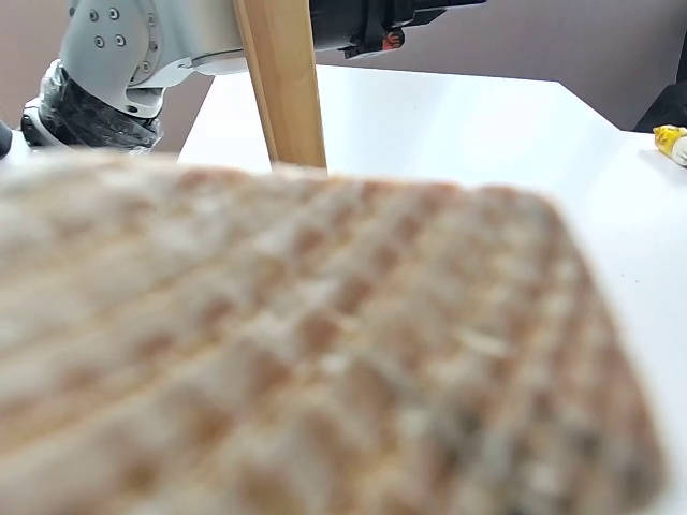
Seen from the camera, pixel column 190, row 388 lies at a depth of 7 cm.
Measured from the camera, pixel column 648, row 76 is 125 cm away.
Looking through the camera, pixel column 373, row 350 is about 9 cm away.
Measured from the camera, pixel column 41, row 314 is 8 cm away.
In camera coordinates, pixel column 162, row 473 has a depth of 6 cm.
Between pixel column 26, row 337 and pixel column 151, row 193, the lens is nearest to pixel column 26, row 337.
